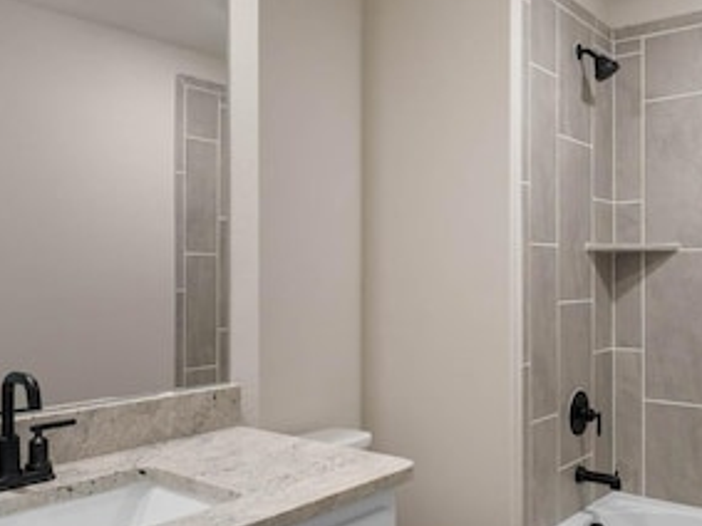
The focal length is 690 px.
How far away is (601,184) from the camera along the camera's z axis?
283 cm

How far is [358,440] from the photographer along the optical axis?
240cm

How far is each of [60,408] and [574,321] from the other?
6.10 feet

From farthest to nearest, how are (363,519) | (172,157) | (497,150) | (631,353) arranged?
(631,353) → (497,150) → (172,157) → (363,519)

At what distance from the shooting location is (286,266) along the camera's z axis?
8.11 ft

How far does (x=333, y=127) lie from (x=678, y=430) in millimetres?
1820

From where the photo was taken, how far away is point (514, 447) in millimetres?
2295

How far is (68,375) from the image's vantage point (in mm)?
1504

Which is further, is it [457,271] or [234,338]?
[457,271]

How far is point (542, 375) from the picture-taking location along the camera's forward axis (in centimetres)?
243

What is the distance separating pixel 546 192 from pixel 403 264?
0.59 m

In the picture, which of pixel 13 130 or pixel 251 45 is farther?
pixel 251 45

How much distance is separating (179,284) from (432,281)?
1.09 meters

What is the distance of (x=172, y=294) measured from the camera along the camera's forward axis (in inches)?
66.1

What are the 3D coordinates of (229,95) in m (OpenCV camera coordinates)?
(-0.29, -0.41, 1.75)

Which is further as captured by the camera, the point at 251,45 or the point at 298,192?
the point at 298,192

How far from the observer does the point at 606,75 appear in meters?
2.76

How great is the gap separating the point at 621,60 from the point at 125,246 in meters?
2.27

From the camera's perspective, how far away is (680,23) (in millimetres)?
2737

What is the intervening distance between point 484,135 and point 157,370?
136cm

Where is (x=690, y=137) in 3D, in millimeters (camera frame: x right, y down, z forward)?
(1370, -499, 2689)

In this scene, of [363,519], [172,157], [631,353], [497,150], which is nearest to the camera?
[363,519]

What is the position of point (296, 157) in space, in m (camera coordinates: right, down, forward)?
(-0.18, -0.37, 2.51)
